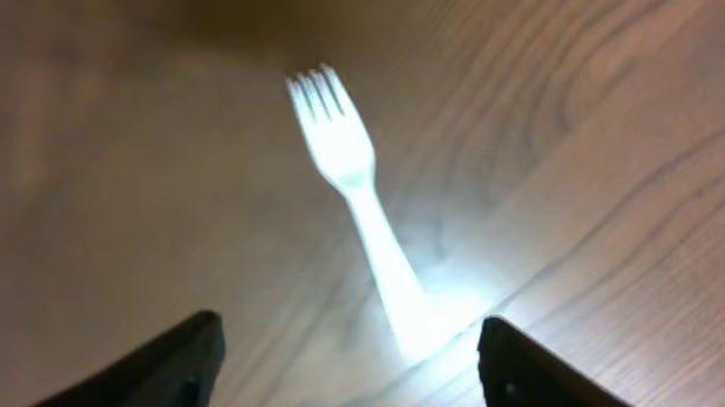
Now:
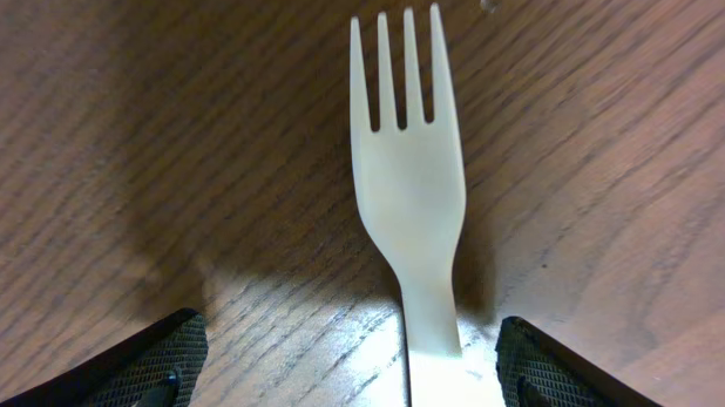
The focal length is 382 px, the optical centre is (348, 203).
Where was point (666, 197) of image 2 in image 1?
[479, 125]
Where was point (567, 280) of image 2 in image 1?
[440, 179]
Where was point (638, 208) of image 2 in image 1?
[466, 133]
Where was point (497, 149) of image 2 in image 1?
[384, 121]
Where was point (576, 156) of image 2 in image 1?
[425, 115]
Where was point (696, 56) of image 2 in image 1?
[470, 52]
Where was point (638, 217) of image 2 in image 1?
[467, 138]
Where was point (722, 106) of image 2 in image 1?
[491, 73]
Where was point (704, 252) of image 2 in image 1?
[507, 149]
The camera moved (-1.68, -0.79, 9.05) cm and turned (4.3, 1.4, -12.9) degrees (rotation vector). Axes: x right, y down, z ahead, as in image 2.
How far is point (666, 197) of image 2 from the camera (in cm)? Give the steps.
Same point in image 1: (479, 125)
Lens distortion: small
Corrected for the turn = (479, 125) rotated by (-4.3, -1.4, 12.9) degrees = (478, 184)
Shift in x = 478 - 666 = -188 px
Pixels from centre = 478 - 348 = 130 px
Depth = (focal length × move right - pixels from centre × move ahead) / shift = (382 × (-1.68) - 130 × 9.05) / (-188) = (-641.76 - 1176.5) / (-188) = -1818.26 / (-188) = 9.7 cm
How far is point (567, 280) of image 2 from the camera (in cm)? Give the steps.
Same point in image 1: (440, 179)
Lens distortion: small
Corrected for the turn = (440, 179) rotated by (-4.3, -1.4, 12.9) degrees = (430, 227)
Shift in x = 430 - 567 = -137 px
Pixels from centre = 430 - 348 = 82 px
Depth = (focal length × move right - pixels from centre × move ahead) / shift = (382 × (-1.68) - 82 × 9.05) / (-137) = (-641.76 - 742.1) / (-137) = -1383.86 / (-137) = 10.1 cm
